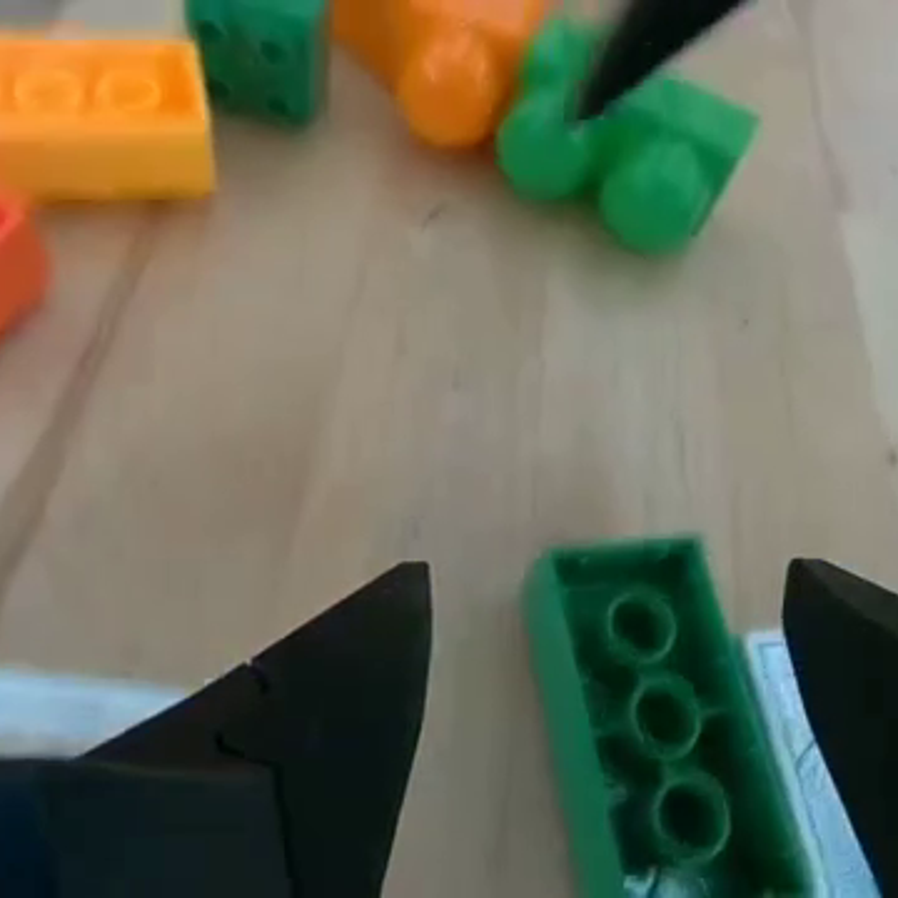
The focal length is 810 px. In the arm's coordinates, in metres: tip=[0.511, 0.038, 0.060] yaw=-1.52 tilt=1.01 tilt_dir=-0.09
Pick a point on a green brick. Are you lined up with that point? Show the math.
Green brick: at (669, 794)
Where the gripper would land if it went straight down: (544, 686)
Gap right in the image ~ 0.021 m
Gap up in the image ~ -0.017 m
Image right, in the arm's axes = (cos(yaw), sin(yaw)) = (cos(-1.52), sin(-1.52)) = (0.051, -0.999)
Image up, in the arm's axes = (-sin(yaw), cos(yaw)) = (0.999, 0.051)
Move = gap right * image right + gap up * image up = 0.021 * (0.051, -0.999) + (-0.017) * (0.999, 0.051) = (-0.016, -0.022) m
New position = tip + move = (0.511, 0.038) + (-0.016, -0.022) = (0.495, 0.016) m
Length of the move = sqrt((-0.016)**2 + (-0.022)**2) = 0.027 m
Lined up (within 0.02 m)? 0.027 >= 0.02, so no
